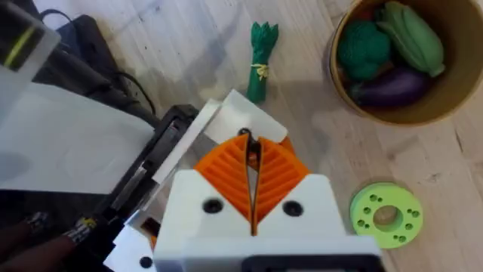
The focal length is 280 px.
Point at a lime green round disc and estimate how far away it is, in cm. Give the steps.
Pixel: (383, 193)
Endpoints: (354, 196), (417, 232)
Size in pixels = √((417 - 354)² + (232 - 196)²) = 73 px
Actual size ≈ 9.1 cm
Depth = focal length × actual size / size in pixels = 280 × 9.1 / 73 = 34.9 cm
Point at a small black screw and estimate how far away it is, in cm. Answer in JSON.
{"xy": [292, 208], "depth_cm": 14.2}
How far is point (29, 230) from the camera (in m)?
1.236
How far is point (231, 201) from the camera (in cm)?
14.7
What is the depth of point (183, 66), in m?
0.380
